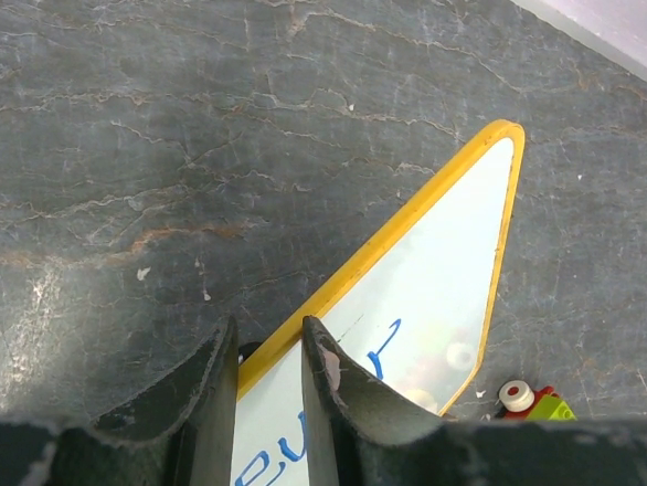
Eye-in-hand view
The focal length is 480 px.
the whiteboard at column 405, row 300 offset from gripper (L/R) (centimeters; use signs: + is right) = 5.6
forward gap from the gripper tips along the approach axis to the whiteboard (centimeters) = 3.3
